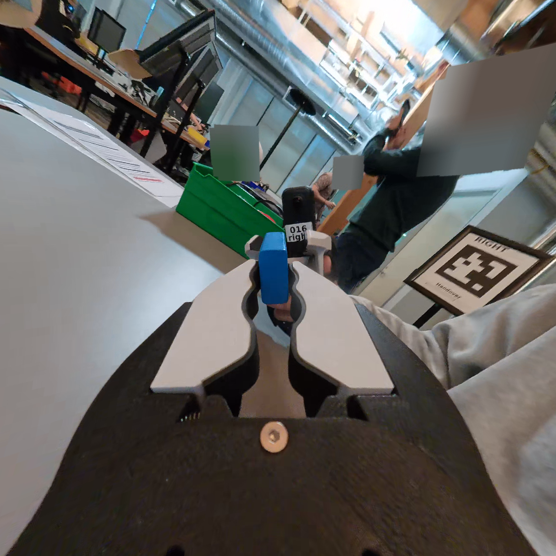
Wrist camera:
the spot at [110, 241] vs the spot at [519, 215] closest: the spot at [110, 241]
distance between the spot at [519, 215] and the spot at [249, 376]: 366.8 cm
real distance the spot at [35, 62] to the spot at [153, 488]: 302.5 cm
the spot at [249, 376] camera depth: 7.3 cm
